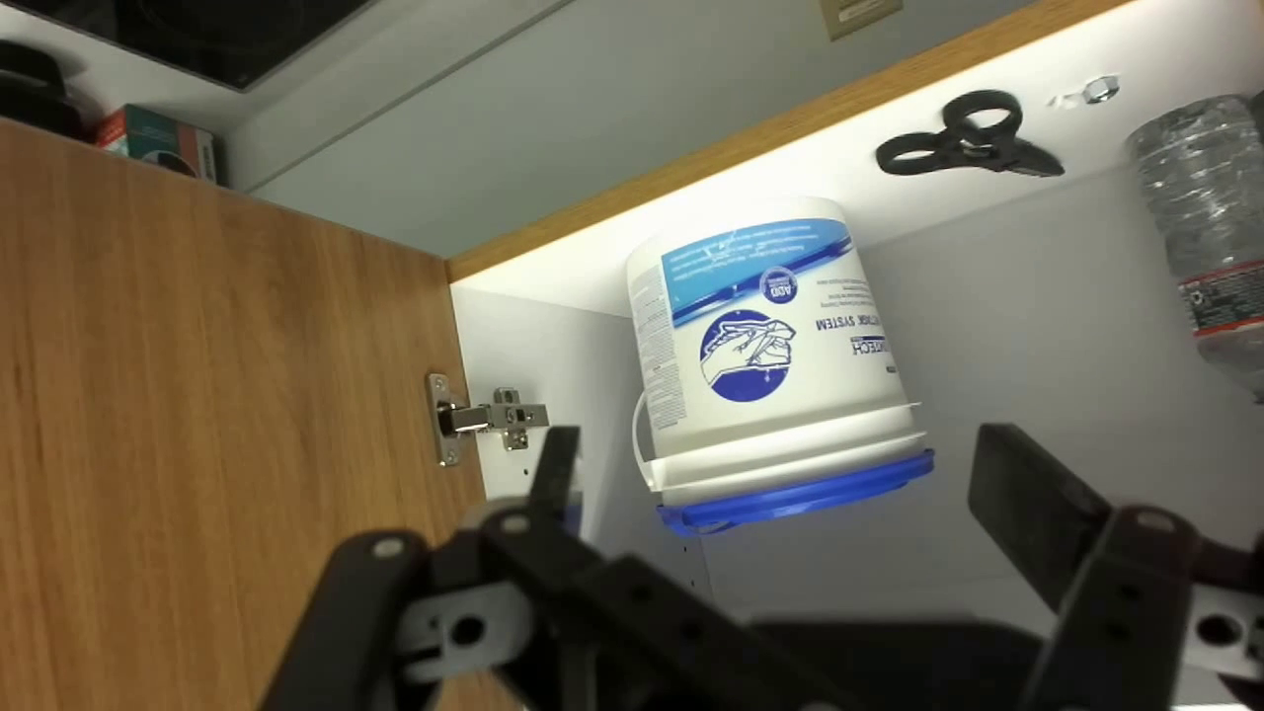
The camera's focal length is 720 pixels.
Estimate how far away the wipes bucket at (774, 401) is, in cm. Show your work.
Real size: about 18.7 cm
Edges: (705, 219), (802, 511)
Size in the image = sqrt((802 - 705)^2 + (511 - 219)^2) = 308 px
Depth = focal length * real size / size in the image = 720 * 18.7 / 308 = 43.7 cm
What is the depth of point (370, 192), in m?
1.037
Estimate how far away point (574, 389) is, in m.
0.582
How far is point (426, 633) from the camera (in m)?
0.111
